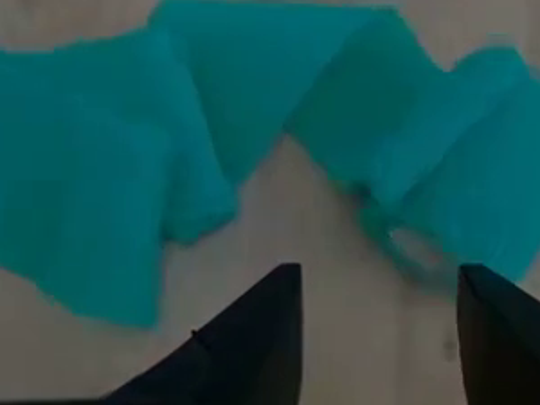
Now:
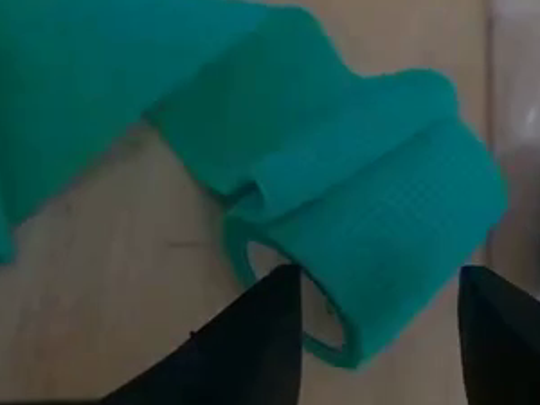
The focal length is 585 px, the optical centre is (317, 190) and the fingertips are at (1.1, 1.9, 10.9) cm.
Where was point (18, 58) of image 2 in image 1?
[212, 69]
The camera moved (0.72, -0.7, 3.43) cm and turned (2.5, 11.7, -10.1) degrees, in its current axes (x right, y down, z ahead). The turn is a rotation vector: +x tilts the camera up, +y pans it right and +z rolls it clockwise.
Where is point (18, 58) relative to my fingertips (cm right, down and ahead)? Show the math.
In image 1: (212, 69)
Lens distortion: small
Without the rotation = (212, 69) rotated by (-2.5, -11.7, 10.1) degrees = (107, 61)
Disparity in x = 107 - 18 = 89 px
Pixels from centre = 107 - 317 = -210 px
Depth = (focal length * move right - pixels from centre * move ahead) / disparity = (585 * 0.72 - (-210) * 3.43) / 89 = (421.2 - (-720.3)) / 89 = 1141.5 / 89 = 12.8 cm
Right of the camera = (x - centre x) * depth / focal length = (18 - 317) * 12.8 / 585 = -6.5 cm
Down from the camera = (y - centre y) * depth / focal length = (58 - 190) * 12.8 / 585 = -2.9 cm
From the fingertips = (right, down, depth) - fingertips = (-6.5, -2.9, 12.8) - (1.1, 1.9, 10.9) = (-7.6, -4.8, 1.9) cm
If I closed now, would that point be between the fingertips? no
